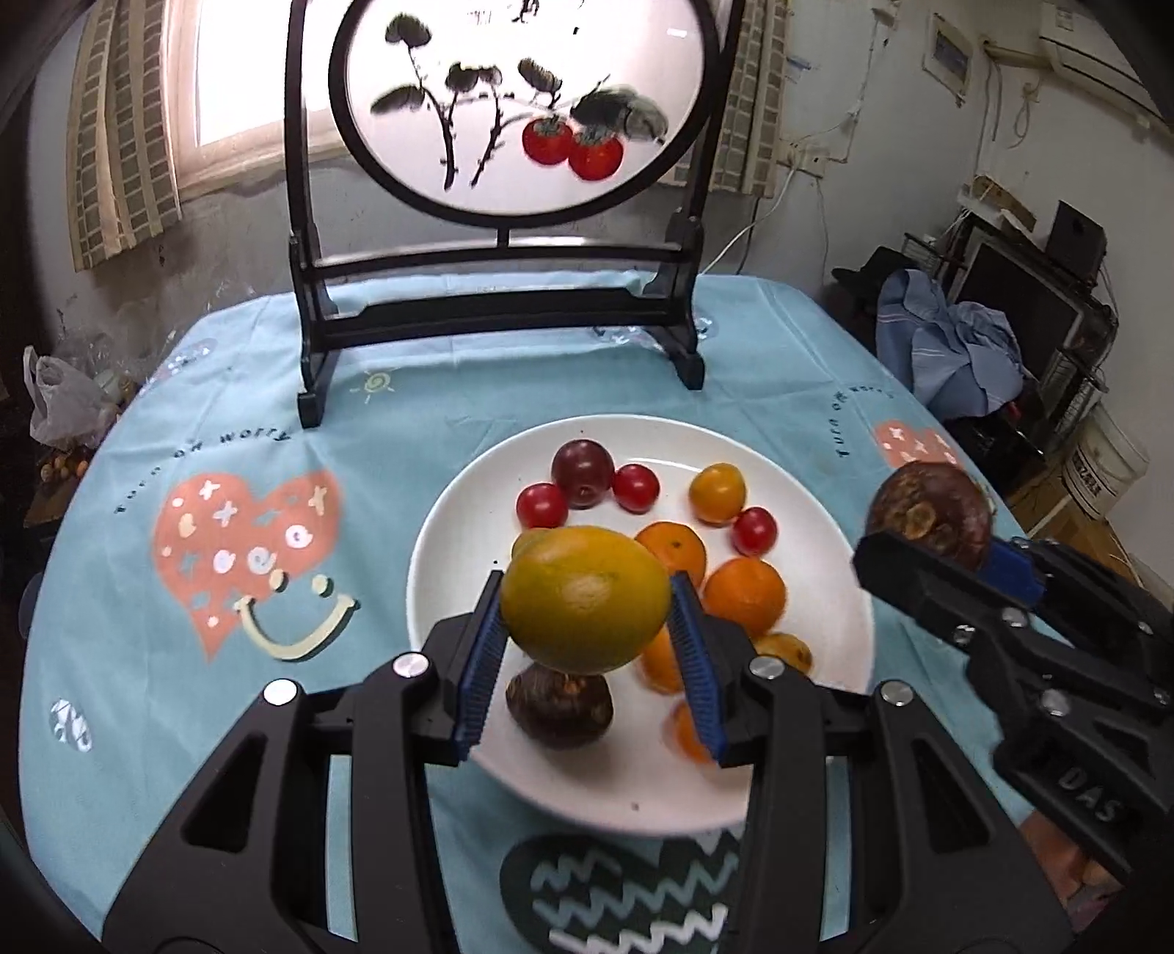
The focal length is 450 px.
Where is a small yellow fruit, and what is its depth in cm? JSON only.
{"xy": [718, 492], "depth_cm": 26.8}
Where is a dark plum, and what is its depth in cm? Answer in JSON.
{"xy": [582, 472], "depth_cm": 26.4}
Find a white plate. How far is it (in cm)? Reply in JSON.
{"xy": [455, 587], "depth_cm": 22.3}
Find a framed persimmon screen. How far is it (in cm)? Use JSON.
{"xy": [513, 110], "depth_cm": 26.1}
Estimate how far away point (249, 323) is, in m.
0.414
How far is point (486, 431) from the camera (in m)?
0.323
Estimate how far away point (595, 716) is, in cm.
17.2
